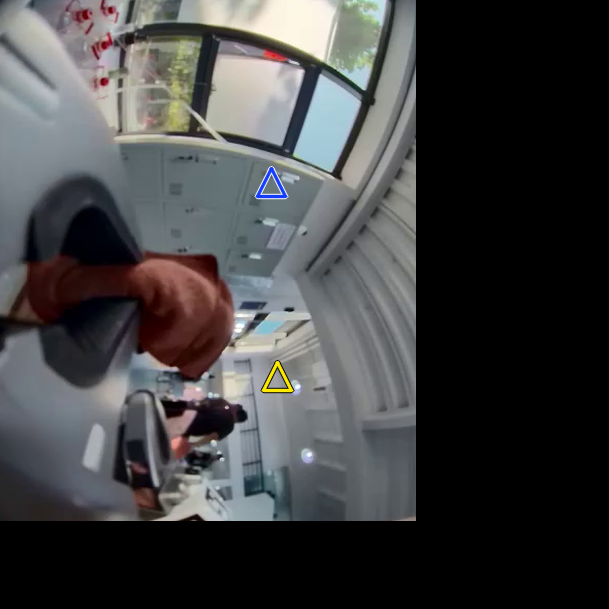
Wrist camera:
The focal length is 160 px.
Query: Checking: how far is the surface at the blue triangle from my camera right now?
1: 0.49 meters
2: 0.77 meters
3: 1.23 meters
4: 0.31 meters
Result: 2
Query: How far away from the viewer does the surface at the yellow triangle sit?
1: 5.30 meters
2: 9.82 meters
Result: 1
